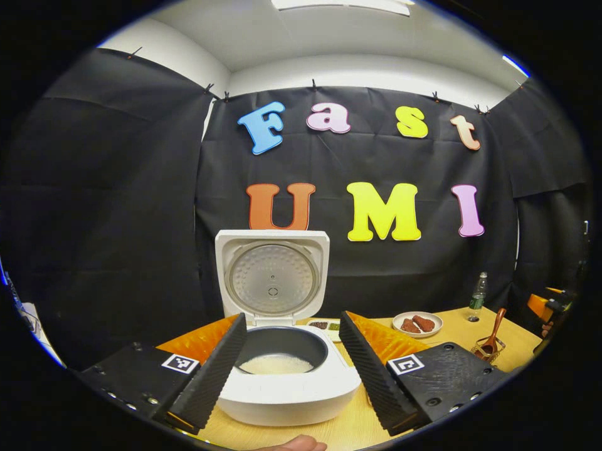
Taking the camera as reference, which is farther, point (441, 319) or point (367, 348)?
point (441, 319)

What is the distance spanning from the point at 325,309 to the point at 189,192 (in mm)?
868

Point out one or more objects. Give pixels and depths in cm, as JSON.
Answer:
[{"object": "rice cooker", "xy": [283, 376], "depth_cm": 20.9}]

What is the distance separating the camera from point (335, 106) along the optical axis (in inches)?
33.75

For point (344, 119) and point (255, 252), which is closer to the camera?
point (255, 252)

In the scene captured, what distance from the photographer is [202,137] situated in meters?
0.889

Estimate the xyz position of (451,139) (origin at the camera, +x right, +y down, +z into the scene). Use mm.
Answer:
(812, -535, 749)

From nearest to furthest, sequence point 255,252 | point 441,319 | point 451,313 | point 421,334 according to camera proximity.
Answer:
point 255,252 → point 421,334 → point 441,319 → point 451,313

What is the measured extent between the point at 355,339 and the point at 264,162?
919 millimetres

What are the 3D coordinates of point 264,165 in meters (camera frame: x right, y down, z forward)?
(-0.170, -0.320, 0.892)

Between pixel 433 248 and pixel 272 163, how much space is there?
2.853 feet

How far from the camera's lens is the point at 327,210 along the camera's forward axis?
2.801 feet

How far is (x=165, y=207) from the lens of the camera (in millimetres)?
703

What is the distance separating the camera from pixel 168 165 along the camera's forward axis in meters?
0.709

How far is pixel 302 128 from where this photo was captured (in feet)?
2.883

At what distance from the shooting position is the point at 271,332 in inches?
14.98

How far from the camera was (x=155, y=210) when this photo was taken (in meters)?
0.661

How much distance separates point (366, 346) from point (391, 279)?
805 millimetres
